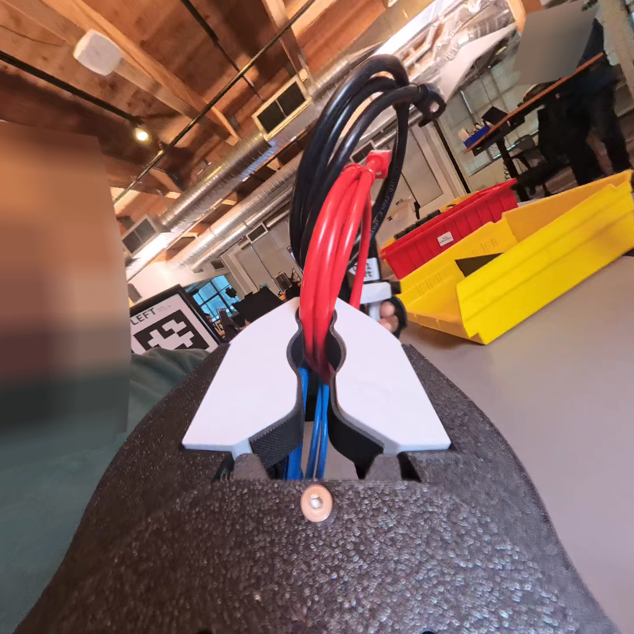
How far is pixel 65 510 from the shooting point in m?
0.238

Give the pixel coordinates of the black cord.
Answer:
(346, 144)

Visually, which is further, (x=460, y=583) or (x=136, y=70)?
(x=136, y=70)

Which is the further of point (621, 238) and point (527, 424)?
point (621, 238)

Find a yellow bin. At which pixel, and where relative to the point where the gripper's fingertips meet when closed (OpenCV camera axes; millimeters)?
(535, 271), offset (293, -53, 212)

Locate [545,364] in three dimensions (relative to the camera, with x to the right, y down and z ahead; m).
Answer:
(0.245, 0.051, 0.286)

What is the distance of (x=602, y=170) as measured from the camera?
2.791 m

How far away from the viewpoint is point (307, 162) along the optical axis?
0.365 ft

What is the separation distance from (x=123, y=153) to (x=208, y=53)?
4.973 feet

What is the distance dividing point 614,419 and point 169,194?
5.070 meters

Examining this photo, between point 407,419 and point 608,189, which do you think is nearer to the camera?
point 407,419

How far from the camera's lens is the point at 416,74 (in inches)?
183.00

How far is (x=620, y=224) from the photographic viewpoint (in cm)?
36.1

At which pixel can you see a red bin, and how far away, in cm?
[456,229], 81.9 cm

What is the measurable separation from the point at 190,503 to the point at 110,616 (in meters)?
0.015

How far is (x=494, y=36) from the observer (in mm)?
4005

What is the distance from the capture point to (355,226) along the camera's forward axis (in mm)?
105

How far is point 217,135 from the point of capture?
3.828 m

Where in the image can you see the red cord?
[329,240]

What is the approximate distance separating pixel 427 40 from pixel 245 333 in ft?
20.720

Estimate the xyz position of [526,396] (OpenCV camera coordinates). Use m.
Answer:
(0.208, 0.078, 0.264)
